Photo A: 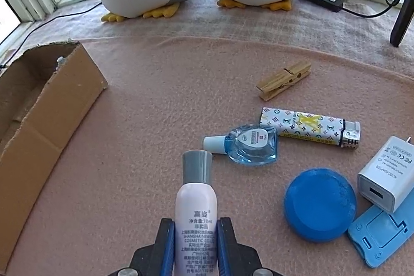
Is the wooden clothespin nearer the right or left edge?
Right

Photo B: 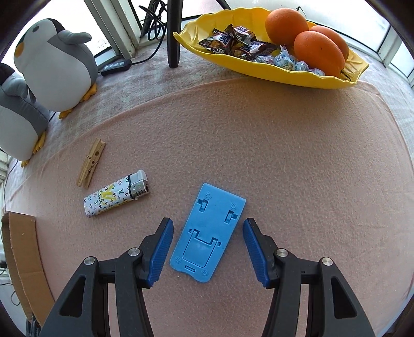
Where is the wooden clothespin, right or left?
Left

